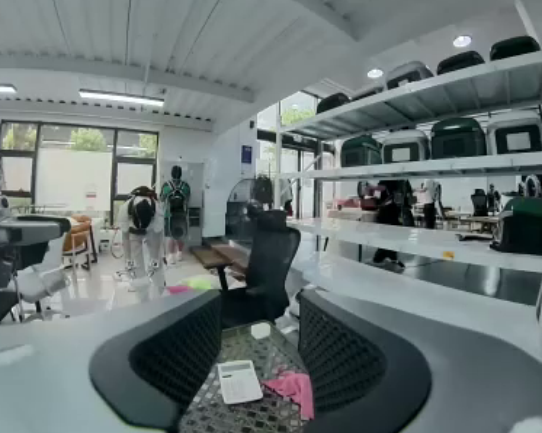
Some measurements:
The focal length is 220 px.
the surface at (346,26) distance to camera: 1.47 m.
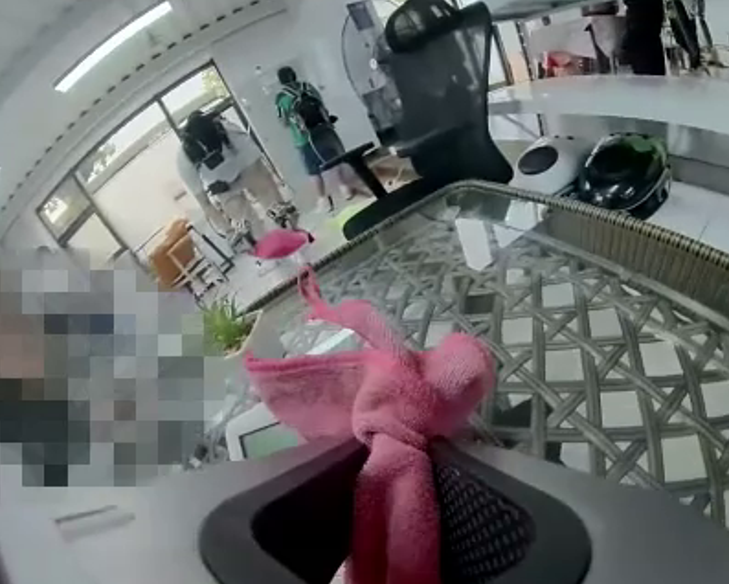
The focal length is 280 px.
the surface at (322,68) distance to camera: 3.16 m.
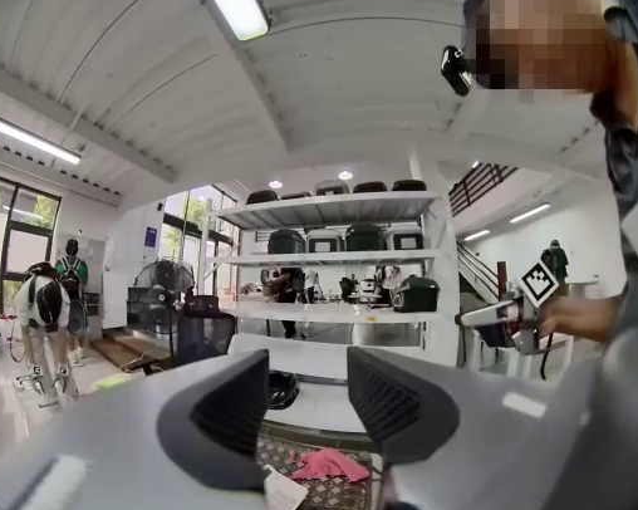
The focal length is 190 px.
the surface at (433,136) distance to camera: 1.78 m.
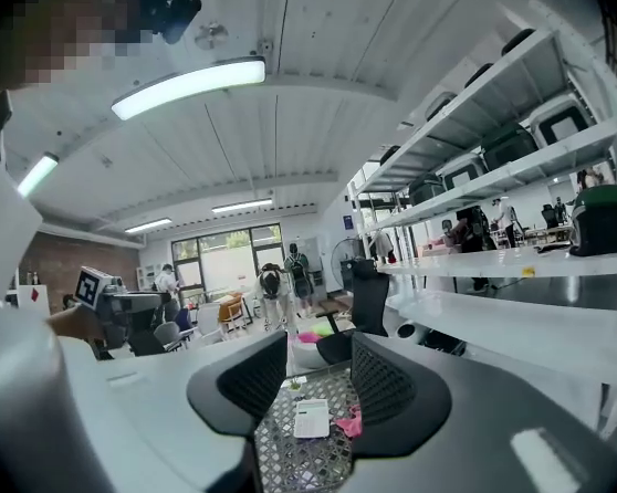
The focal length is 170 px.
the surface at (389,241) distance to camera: 5.09 m.
